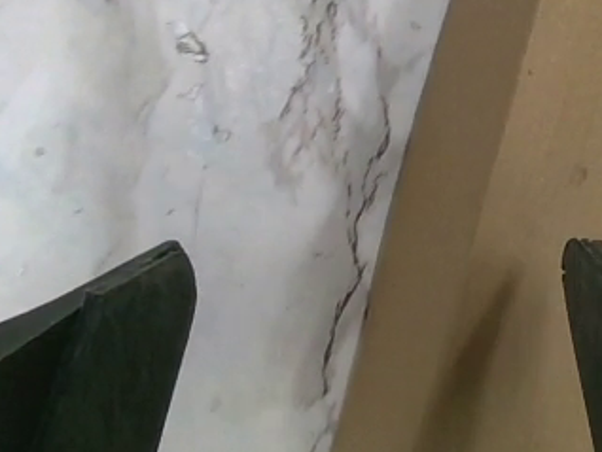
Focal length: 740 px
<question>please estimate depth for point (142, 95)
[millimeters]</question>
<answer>204 millimeters</answer>
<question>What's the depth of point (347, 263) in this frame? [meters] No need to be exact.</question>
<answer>0.21 meters</answer>
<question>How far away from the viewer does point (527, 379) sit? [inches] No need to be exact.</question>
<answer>6 inches</answer>
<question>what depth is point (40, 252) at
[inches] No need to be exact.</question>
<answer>8 inches</answer>
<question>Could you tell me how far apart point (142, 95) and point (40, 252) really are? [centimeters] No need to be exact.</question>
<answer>5 centimeters</answer>
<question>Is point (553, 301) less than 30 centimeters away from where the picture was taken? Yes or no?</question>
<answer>yes</answer>
